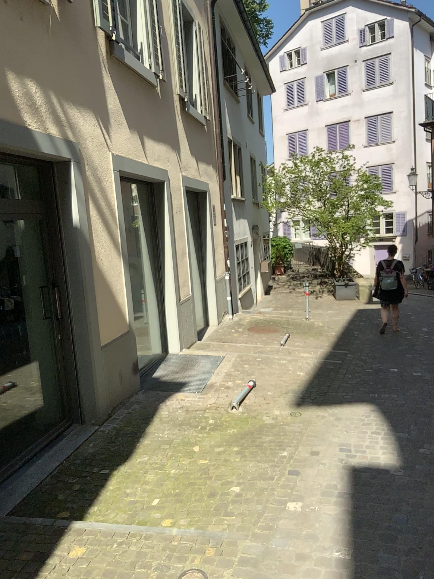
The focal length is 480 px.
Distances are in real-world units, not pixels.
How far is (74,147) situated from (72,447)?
104 inches

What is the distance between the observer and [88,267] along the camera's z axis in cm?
449

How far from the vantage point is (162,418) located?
4.73 meters

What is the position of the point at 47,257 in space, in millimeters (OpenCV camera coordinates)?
(-1571, -276, 4453)

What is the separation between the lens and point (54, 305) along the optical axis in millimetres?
4484

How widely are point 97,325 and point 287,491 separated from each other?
2.40 m

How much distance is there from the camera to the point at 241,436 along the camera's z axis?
4121 millimetres

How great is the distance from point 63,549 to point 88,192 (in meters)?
3.06

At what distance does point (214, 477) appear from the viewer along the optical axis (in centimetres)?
342

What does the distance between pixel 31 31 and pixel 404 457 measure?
4.31 metres

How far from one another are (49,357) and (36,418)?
569mm

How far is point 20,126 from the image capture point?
3.60 metres

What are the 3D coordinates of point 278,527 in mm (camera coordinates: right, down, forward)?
(337, 1341, 2709)

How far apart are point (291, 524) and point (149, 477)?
4.00 ft

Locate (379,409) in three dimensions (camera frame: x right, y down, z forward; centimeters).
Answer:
(153, 115, 457)

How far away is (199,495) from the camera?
10.4 ft

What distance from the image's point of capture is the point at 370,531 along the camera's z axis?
2.61 m

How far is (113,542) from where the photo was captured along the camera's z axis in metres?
2.66
